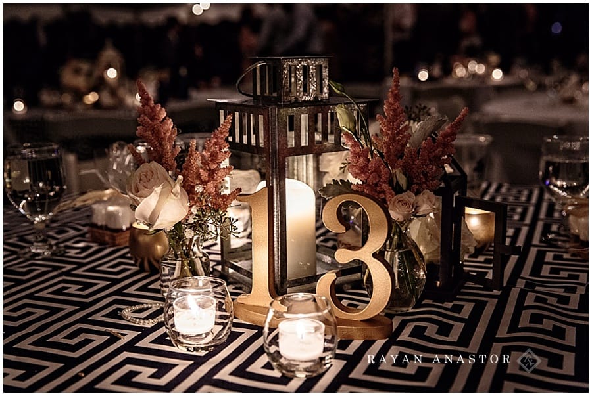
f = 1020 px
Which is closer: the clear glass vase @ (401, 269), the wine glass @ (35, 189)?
the clear glass vase

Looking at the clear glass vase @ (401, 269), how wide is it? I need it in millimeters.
~73 millimeters

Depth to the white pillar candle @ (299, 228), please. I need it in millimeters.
~1255 millimeters

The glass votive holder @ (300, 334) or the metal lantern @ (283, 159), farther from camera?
the metal lantern

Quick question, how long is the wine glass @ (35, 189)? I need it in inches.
~6.2 inches

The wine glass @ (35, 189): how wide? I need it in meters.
~0.080 meters

